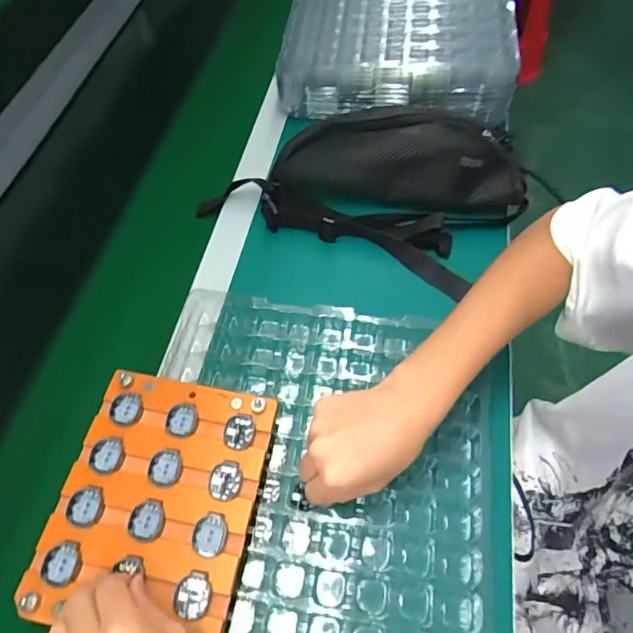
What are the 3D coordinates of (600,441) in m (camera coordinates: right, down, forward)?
(0.245, 0.108, 0.429)

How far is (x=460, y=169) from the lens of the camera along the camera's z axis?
552mm

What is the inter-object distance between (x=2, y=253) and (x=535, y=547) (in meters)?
0.696

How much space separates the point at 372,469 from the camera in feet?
1.138

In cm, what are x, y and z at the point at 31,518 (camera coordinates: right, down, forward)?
(-38.3, 27.2, 66.3)

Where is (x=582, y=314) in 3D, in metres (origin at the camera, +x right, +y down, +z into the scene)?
(0.223, -0.002, 0.414)

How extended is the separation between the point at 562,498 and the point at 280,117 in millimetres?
585

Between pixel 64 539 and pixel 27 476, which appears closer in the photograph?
pixel 64 539

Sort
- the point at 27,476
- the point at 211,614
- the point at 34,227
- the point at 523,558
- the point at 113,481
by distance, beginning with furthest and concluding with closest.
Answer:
1. the point at 27,476
2. the point at 34,227
3. the point at 523,558
4. the point at 113,481
5. the point at 211,614

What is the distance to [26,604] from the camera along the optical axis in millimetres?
344

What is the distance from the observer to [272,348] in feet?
1.618

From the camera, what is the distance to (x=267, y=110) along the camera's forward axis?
70.4 centimetres

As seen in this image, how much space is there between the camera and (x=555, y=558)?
1.366 ft

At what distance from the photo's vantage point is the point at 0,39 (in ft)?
4.857

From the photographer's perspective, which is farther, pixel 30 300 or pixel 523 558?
pixel 30 300

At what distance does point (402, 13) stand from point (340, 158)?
0.284m

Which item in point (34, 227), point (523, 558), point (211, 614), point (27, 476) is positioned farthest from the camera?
point (27, 476)

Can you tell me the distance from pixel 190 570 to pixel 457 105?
59.2cm

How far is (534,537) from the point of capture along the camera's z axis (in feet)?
1.580

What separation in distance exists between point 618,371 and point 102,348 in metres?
0.625

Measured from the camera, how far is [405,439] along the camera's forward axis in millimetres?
357

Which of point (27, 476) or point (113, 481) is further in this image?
point (27, 476)

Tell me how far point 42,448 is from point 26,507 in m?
0.078
